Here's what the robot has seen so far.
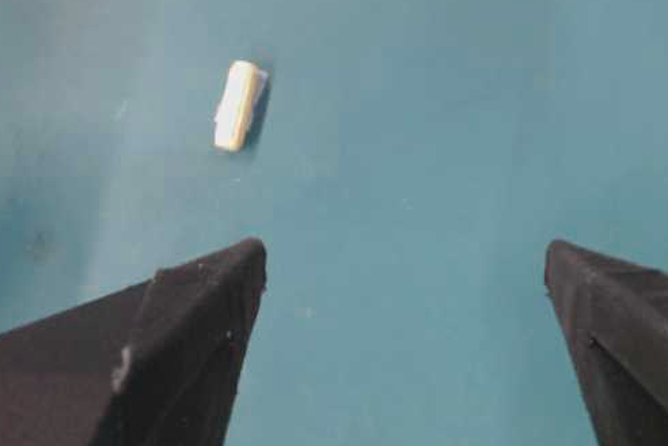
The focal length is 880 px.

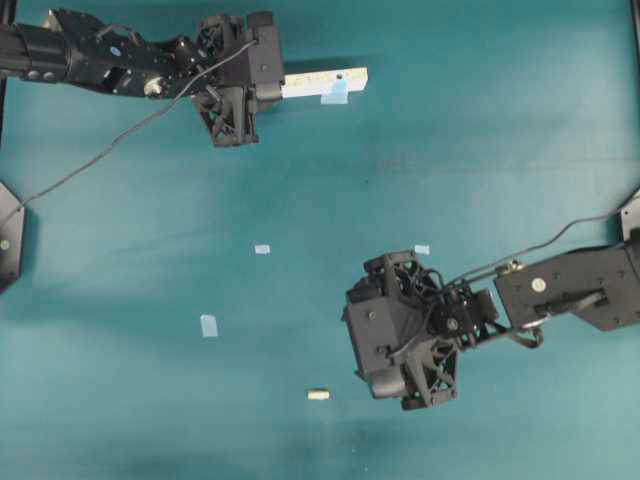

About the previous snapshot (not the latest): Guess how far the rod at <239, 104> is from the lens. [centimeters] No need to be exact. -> About 24 cm
